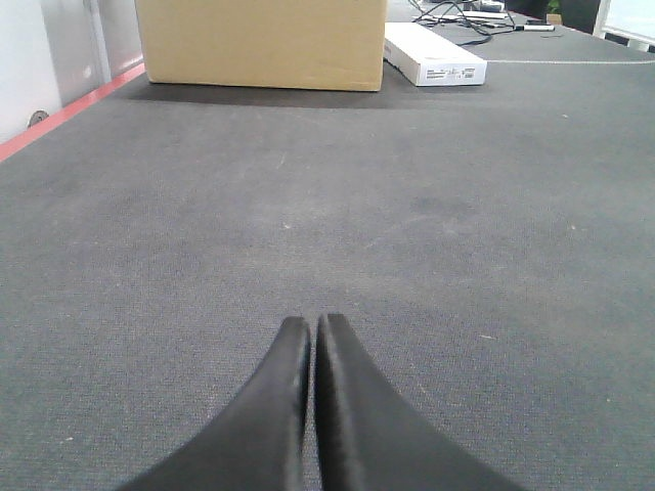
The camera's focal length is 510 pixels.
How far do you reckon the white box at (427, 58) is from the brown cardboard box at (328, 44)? about 226 mm
